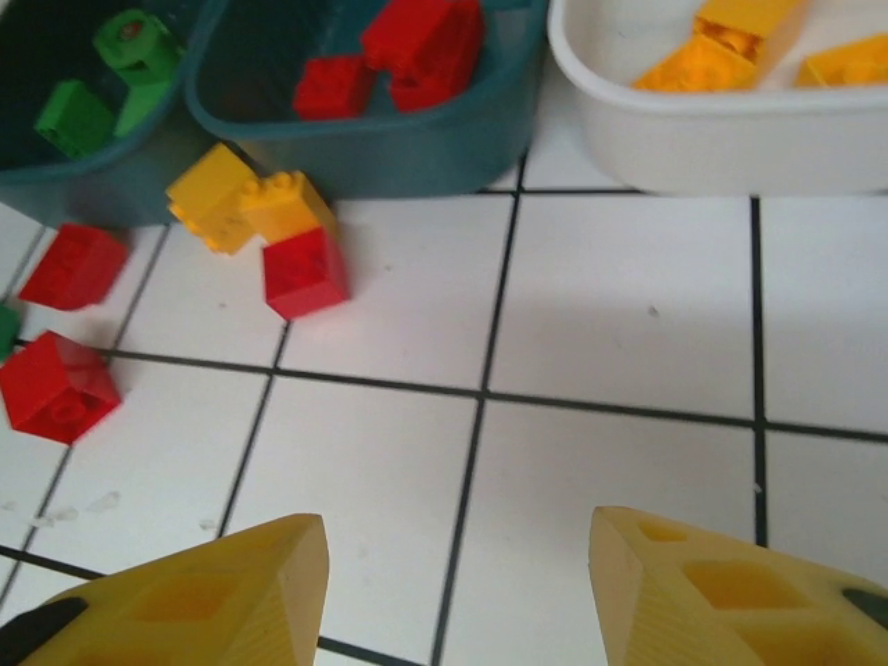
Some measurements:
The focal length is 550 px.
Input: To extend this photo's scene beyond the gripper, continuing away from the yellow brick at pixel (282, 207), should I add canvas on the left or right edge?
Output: Right
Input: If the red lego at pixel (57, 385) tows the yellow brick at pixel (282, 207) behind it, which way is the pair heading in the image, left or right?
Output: Left
